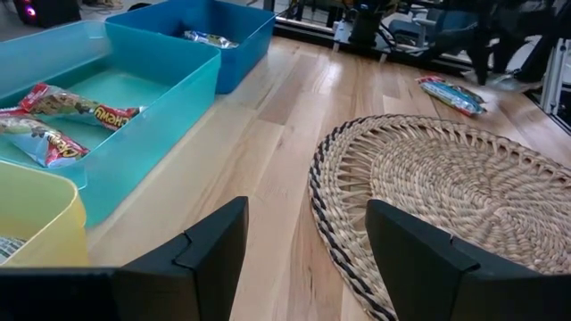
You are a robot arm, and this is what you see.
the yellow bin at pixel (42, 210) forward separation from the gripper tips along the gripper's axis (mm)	56
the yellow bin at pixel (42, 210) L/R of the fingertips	left
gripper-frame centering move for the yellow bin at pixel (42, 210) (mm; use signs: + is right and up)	(-159, -31)
